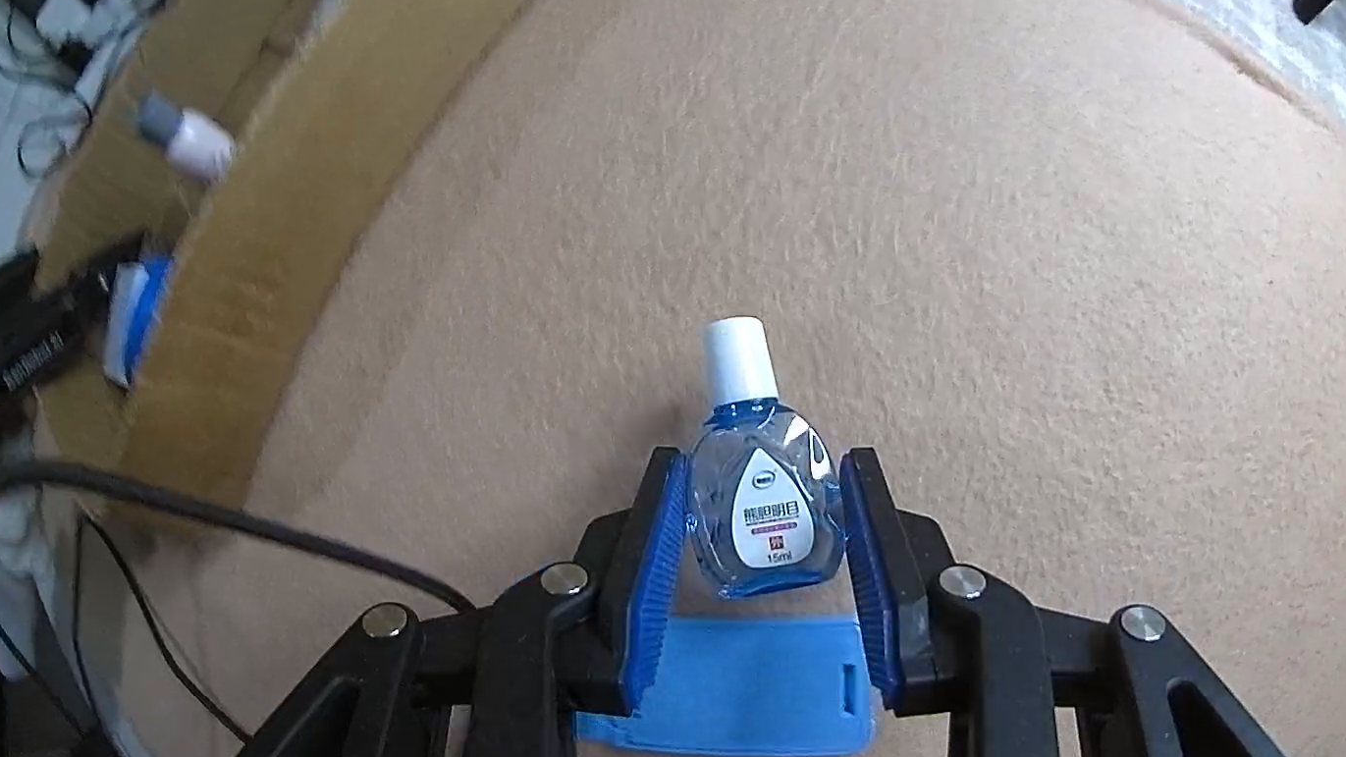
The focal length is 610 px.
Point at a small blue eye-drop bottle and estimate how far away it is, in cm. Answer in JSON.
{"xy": [761, 476], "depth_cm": 11.1}
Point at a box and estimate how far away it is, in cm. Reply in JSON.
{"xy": [330, 113], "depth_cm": 12.8}
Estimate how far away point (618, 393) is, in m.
0.148
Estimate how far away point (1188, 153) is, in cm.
15.4
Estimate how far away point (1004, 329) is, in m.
0.144
